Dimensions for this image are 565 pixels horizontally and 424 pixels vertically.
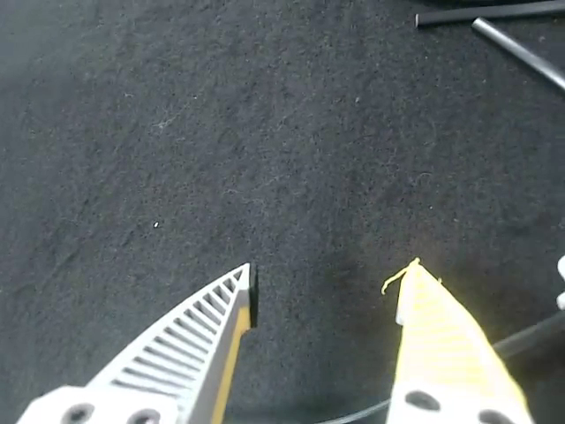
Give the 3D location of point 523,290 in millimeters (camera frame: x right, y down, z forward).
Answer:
(85, 28, 137)

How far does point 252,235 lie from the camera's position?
171mm

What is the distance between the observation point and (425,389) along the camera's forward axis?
2.99 inches

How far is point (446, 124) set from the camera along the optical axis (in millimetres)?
159

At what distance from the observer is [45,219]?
0.680 feet

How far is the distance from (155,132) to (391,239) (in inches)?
4.92

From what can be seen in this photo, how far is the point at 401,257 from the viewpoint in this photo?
0.495ft

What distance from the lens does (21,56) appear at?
246mm

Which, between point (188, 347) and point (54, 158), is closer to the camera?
point (188, 347)

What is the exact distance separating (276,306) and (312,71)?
106mm

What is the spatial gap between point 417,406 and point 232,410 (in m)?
0.097

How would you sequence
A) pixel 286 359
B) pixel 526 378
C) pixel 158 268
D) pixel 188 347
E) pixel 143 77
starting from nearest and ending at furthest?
pixel 188 347 → pixel 526 378 → pixel 286 359 → pixel 158 268 → pixel 143 77

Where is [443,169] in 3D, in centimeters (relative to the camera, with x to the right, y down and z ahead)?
(6.5, -1.5, 15.5)

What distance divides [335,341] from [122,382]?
0.088 m

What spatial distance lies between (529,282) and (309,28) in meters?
0.141

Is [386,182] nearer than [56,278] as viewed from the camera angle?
Yes

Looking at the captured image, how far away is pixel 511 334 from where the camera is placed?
0.441 feet

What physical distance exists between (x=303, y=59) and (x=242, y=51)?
1.27 inches

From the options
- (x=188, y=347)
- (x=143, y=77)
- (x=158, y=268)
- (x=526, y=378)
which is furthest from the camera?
(x=143, y=77)

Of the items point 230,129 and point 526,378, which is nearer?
point 526,378

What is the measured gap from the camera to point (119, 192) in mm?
198

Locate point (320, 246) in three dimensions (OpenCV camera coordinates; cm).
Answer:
(1.9, 1.5, 16.1)

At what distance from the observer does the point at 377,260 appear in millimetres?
153
